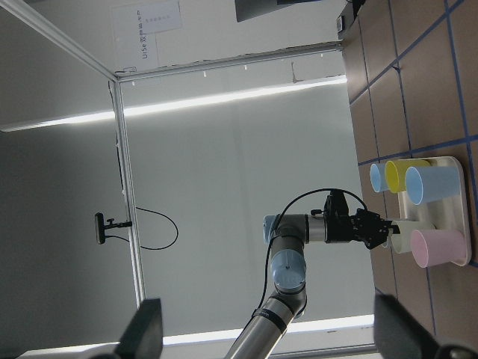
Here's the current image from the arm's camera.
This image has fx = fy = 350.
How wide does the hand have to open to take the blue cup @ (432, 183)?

2.6 inches

